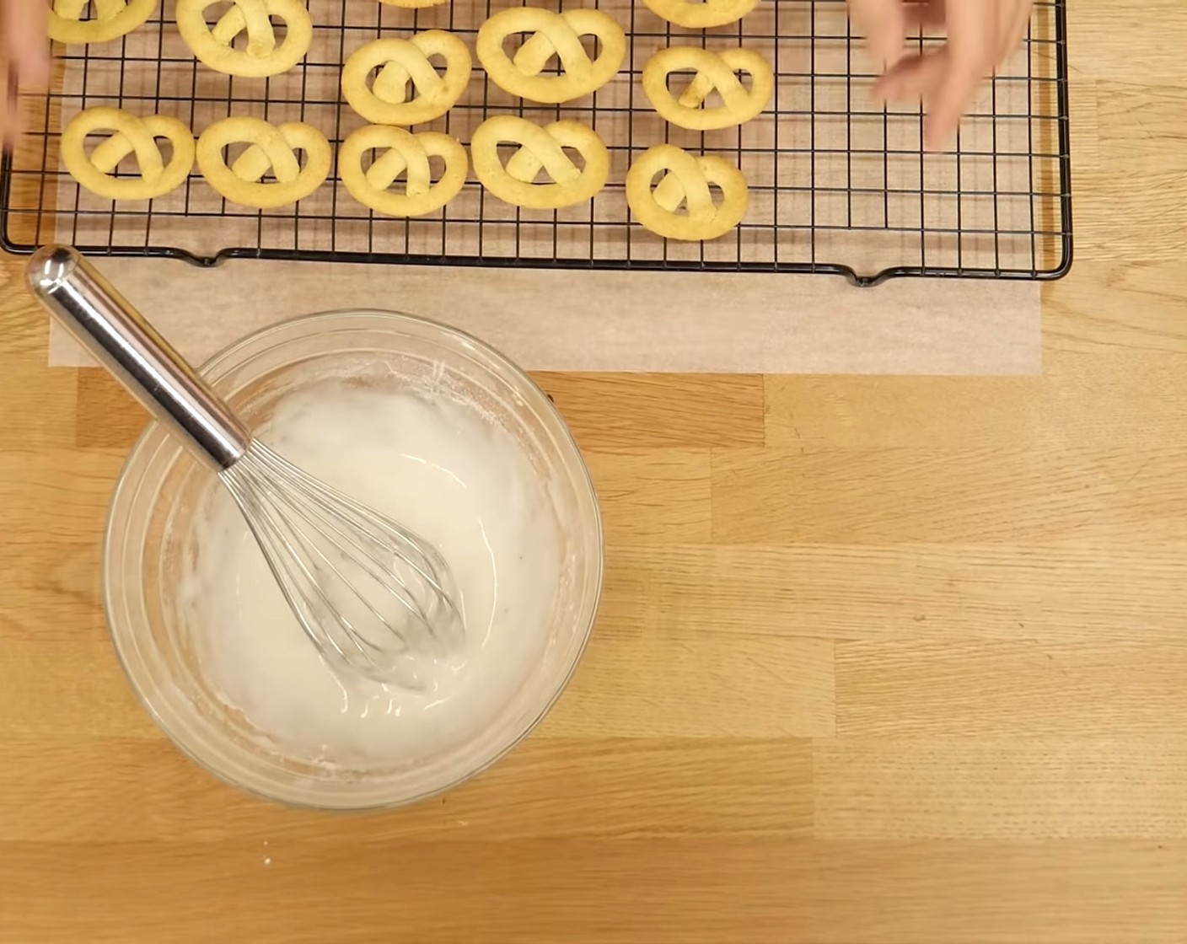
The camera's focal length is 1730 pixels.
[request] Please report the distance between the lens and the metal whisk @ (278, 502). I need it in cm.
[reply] 63.6 cm
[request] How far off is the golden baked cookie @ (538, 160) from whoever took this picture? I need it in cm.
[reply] 69.3 cm
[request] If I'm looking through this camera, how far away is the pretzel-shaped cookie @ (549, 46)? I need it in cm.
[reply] 69.5 cm
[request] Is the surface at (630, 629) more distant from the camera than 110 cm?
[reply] no
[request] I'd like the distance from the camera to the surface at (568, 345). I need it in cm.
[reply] 71.1 cm
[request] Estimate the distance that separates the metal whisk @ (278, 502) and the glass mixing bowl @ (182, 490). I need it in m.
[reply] 0.040 m
